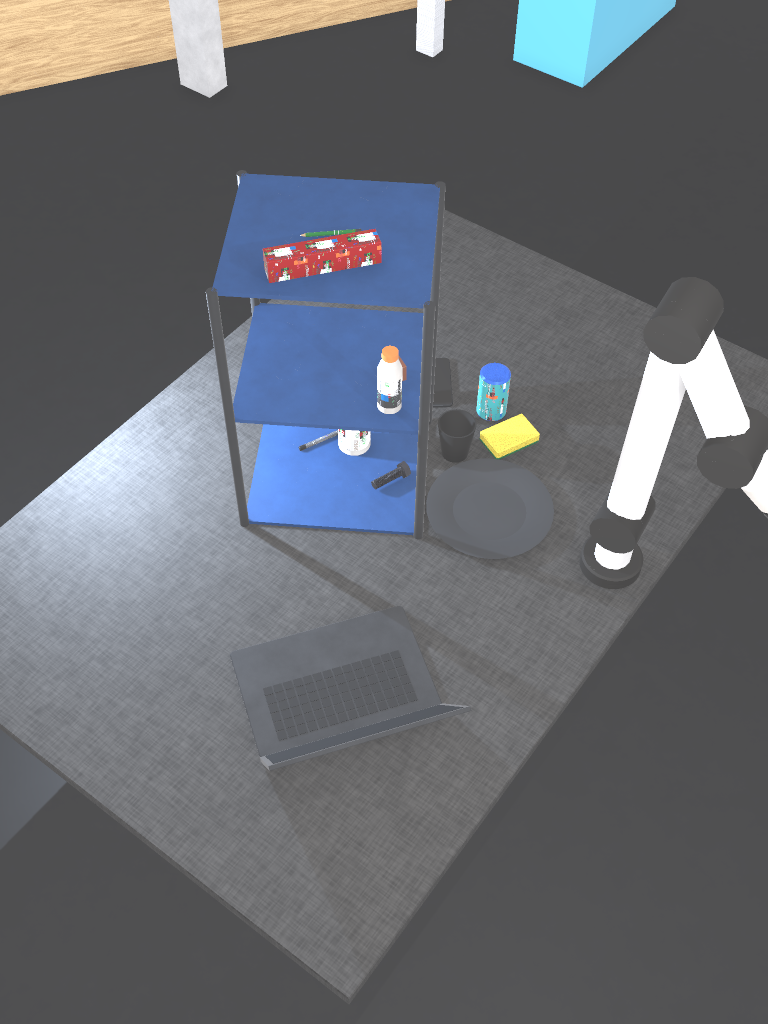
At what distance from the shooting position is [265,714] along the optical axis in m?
2.142

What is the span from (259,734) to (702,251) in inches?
106.17

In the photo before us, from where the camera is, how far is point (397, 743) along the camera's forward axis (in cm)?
212.1

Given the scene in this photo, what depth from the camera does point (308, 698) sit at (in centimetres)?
216.3

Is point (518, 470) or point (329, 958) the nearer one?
point (329, 958)

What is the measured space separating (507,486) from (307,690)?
0.634 m

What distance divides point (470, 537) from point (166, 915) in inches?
43.91

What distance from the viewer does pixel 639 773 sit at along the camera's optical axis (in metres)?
2.880

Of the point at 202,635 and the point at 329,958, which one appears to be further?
the point at 202,635

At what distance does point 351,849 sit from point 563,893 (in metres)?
0.889

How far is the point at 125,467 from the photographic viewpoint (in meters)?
2.513

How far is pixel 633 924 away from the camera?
265.4cm

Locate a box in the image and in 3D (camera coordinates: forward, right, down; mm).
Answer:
(322,255), at (1928, -100, -418)

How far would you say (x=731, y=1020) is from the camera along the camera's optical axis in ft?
8.300

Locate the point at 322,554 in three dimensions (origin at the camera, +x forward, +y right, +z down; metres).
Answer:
(2.377, -0.124, 0.085)

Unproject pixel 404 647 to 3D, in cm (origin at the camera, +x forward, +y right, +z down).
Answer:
(223.0, 3.9, 25.6)

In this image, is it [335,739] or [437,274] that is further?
[437,274]

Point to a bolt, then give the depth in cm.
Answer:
(392, 475), 246.4 cm

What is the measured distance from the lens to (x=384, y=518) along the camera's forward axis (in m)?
2.423
